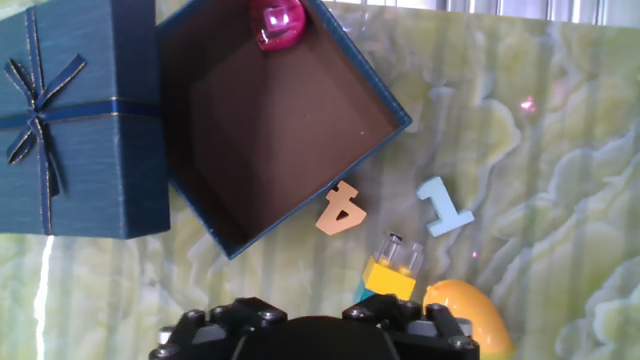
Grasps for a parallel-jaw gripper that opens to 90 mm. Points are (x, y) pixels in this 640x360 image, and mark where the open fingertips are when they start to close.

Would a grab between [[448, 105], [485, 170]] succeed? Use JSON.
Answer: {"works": false, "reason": "misses"}

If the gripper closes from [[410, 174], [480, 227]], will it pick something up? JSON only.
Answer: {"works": true}

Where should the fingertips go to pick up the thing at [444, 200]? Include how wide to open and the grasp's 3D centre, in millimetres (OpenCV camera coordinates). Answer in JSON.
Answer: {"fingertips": [[415, 150], [462, 255]], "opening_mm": 88, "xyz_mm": [88, 21, 345]}

